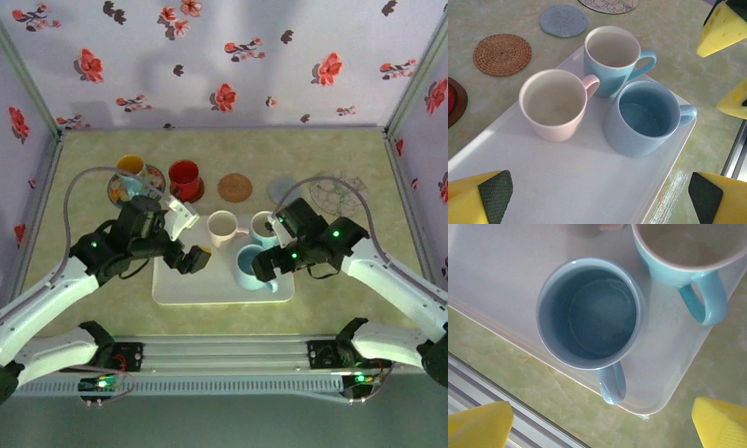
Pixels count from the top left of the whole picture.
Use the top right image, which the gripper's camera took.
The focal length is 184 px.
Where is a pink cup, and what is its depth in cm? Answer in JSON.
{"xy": [553, 103], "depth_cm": 29.8}
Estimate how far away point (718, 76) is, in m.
0.409
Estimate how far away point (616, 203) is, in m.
0.272
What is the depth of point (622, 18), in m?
0.455
